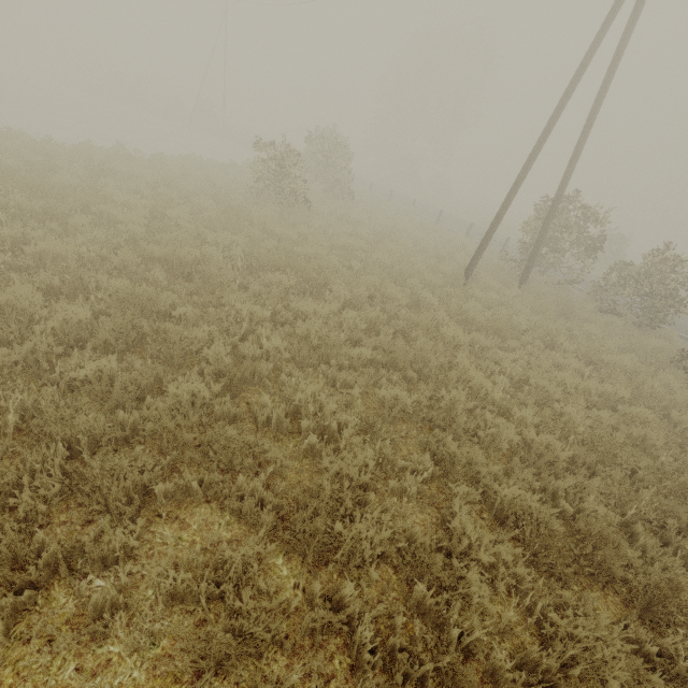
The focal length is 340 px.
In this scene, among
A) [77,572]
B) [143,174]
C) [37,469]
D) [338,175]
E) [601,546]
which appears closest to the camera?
[77,572]

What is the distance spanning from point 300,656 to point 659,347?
1324cm

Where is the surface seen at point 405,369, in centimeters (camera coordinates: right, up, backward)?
(110, -45, -612)

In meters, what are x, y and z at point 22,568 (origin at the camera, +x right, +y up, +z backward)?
(-2.45, -1.70, -2.62)

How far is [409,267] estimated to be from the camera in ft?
34.4

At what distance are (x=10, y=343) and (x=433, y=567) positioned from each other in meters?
5.59

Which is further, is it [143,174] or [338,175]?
[338,175]

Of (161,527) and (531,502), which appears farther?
(531,502)

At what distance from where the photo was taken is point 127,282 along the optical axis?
19.2 ft

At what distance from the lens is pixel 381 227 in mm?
15938

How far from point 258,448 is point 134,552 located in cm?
152

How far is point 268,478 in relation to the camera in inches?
150

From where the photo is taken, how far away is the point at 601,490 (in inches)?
180

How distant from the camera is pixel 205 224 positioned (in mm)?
9242

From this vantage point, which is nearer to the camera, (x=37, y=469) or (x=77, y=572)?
(x=77, y=572)

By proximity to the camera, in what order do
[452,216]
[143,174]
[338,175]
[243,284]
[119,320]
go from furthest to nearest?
[452,216] > [338,175] > [143,174] > [243,284] > [119,320]

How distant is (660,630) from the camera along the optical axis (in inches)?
139

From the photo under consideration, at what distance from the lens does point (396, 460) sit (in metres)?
4.54

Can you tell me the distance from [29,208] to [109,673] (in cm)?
846

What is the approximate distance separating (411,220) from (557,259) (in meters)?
8.96
